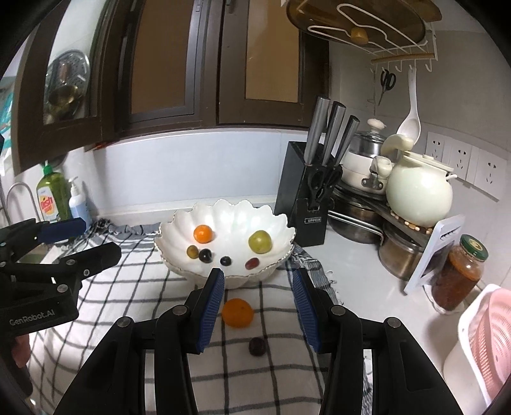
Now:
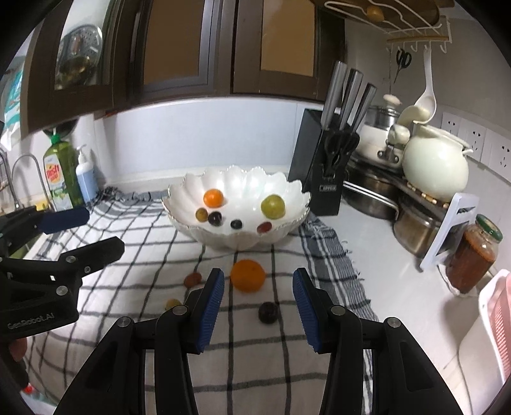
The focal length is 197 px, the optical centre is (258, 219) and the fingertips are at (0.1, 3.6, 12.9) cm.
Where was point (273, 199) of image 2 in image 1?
[260, 235]
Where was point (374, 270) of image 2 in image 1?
[359, 296]
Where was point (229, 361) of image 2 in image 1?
[225, 389]
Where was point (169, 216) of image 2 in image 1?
[162, 257]
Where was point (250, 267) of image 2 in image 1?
[240, 306]
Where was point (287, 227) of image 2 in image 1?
[274, 266]
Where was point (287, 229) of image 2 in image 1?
[274, 267]
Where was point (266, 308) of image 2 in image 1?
[255, 343]
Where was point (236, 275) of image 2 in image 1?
[227, 314]
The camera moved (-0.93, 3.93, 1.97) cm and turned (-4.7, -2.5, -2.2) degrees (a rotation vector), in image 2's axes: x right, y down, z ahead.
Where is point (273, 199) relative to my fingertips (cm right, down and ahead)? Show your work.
In image 1: (260, 235)
Lens distortion: small
Corrected for the turn = (260, 235) rotated by (4.7, 2.5, 2.2) degrees = (268, 219)
Parallax in y = 219 - 199 = 20 px
Pixels from centre = 219 - 219 = 0 px
Depth = (focal length * move down - pixels from centre * move ahead) / parallax = (197 * 3.93 - 0 * 1.97) / 20 = (774.21 - 0) / 20 = 774.21 / 20 = 38.7 cm
Right of the camera = (x - centre x) * depth / focal length = (273 - 258) * 38.7 / 197 = 2.9 cm
Down from the camera = (y - centre y) * depth / focal length = (199 - 219) * 38.7 / 197 = -3.9 cm
Offset = (right, down, depth) - fingertips = (2.9, -3.9, 38.7) - (0.1, 3.6, 12.9) = (2.8, -7.5, 25.8) cm
Between the fingers? no
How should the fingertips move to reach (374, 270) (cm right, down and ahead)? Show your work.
In image 1: (359, 296)
Lens distortion: too large to triangulate
Estimated depth ~ 29.4 cm
Right of the camera ~ 20.2 cm
Down from the camera ~ 8.9 cm
Offset = (right, down, depth) - fingertips = (20.2, 8.9, 29.4) - (0.1, 3.6, 12.9) = (20.1, 5.3, 16.5) cm
Between the fingers? no
